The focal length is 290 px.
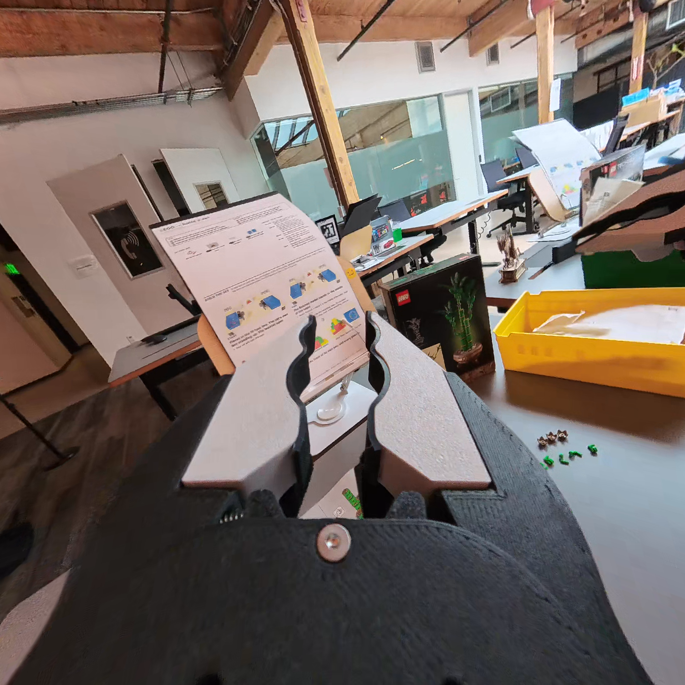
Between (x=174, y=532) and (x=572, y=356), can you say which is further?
(x=572, y=356)

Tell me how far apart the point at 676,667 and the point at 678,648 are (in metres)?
0.015

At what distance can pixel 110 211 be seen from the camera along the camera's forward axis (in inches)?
133.05

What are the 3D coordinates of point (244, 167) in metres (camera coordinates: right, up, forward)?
(-1.447, 2.595, 4.261)

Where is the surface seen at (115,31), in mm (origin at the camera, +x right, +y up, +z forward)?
(-2220, 3039, 2809)

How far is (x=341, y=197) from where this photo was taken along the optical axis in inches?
125.18

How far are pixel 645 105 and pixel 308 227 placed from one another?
21.539 feet

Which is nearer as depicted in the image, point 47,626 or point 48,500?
point 47,626

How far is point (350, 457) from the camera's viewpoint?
553mm

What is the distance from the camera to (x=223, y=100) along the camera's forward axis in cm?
392.5

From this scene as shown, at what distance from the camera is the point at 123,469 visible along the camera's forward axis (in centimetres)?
204.5

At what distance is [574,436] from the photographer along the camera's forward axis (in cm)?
45.1

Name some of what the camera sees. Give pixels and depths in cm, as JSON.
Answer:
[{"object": "yellow bin", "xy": [593, 355], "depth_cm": 49.8}, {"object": "stand", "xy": [216, 347], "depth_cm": 50.0}, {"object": "black set box", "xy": [441, 315], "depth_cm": 57.0}, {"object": "grey table", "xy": [611, 519], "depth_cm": 34.4}]

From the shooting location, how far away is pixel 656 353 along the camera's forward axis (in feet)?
1.430

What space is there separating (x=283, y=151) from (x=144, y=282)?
2612mm

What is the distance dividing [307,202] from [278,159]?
0.664m

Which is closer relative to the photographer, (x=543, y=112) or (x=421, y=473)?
(x=421, y=473)

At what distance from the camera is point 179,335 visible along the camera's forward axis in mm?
1775
